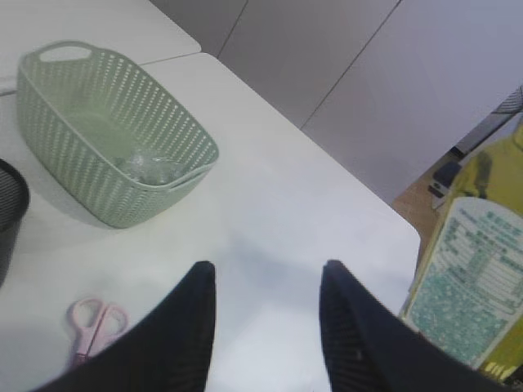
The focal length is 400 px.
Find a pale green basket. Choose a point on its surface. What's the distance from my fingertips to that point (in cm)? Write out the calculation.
Where the fingertips would meet: pixel (269, 288), depth ≈ 12.0 cm
Pale green basket: pixel (99, 91), depth ≈ 53.3 cm
Ahead = object depth - fingertip depth = 53.3 - 12.0 = 41.3 cm
Right of the fingertips ≈ -21.7 cm
Down from the fingertips ≈ -15.1 cm
Straight-line distance = √(ahead² + right² + down²) = √(41.3² + (-21.7)² + (-15.1)²) = 49.0 cm
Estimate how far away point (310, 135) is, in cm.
144.3
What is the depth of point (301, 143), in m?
0.82
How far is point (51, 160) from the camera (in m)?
0.43
